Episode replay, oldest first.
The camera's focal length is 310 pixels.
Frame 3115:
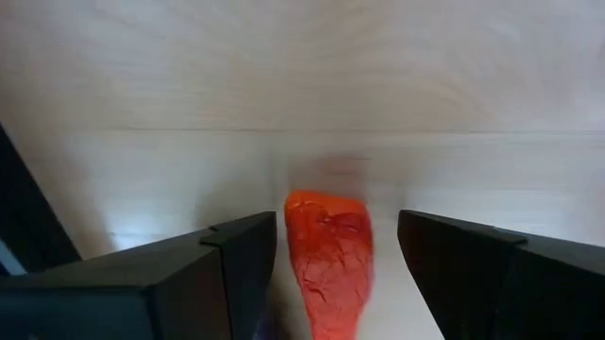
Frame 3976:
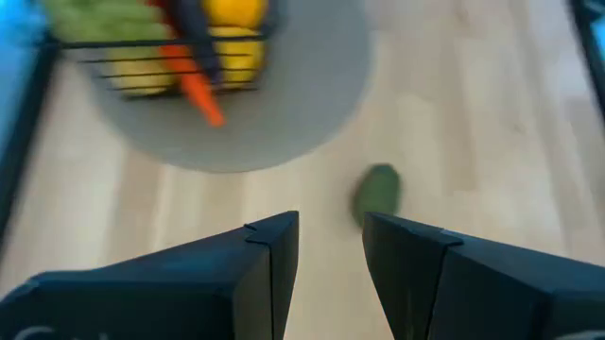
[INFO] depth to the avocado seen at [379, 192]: 0.32 m
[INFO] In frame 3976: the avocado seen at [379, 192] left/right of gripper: right
